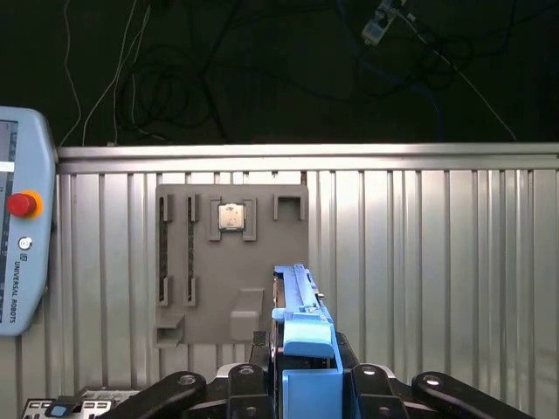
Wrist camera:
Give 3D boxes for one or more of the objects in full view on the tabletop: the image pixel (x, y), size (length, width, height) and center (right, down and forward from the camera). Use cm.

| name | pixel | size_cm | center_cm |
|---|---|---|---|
| gray plastic motherboard fixture | [219, 247] | [21.2, 19.7, 14.7] | [-6.1, 7.4, 40.2] |

